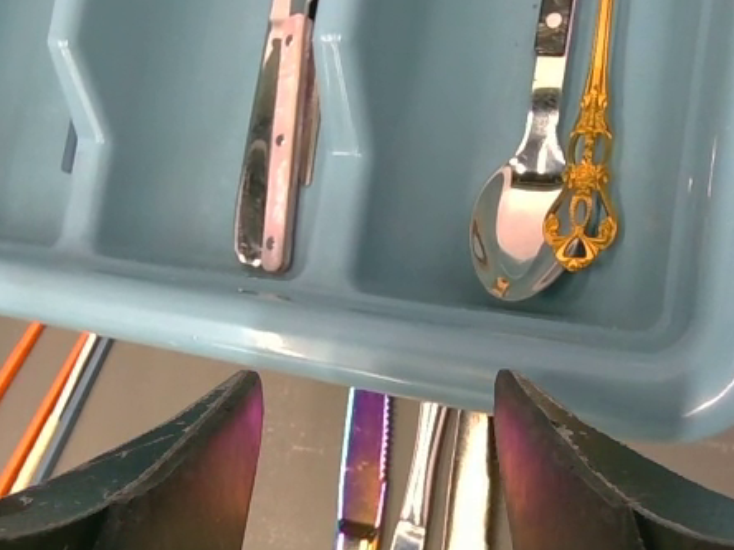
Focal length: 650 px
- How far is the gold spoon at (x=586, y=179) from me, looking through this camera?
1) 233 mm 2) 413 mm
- 1
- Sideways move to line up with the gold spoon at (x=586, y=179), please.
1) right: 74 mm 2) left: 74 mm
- 1
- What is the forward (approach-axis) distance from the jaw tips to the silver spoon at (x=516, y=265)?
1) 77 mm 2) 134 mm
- 1
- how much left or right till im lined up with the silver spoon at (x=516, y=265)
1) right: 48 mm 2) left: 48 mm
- 1
